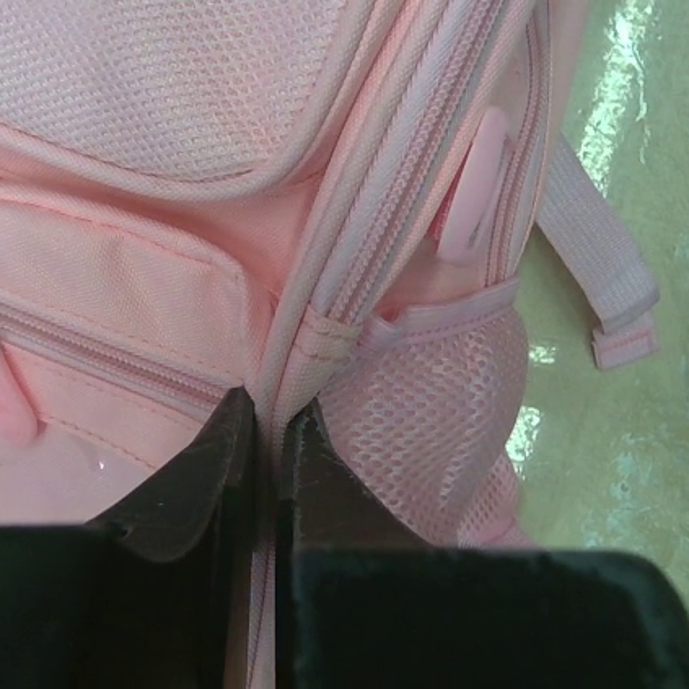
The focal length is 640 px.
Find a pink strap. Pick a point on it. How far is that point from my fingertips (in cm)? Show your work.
Where the fingertips would meet: at (273, 408), depth ≈ 14.8 cm
Pink strap: at (593, 241), depth ≈ 25.3 cm
Forward = object depth − fingertip depth = 25.3 − 14.8 = 10.5 cm
Right of the fingertips ≈ 12.2 cm
Down from the fingertips ≈ -4.9 cm
Distance = √(forward² + right² + down²) = √(10.5² + 12.2² + (-4.9)²) = 16.8 cm
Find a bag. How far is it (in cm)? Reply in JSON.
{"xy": [165, 158], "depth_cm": 13.0}
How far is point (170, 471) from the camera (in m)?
0.094
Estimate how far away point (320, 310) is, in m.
0.121
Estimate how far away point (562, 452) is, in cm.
28.6
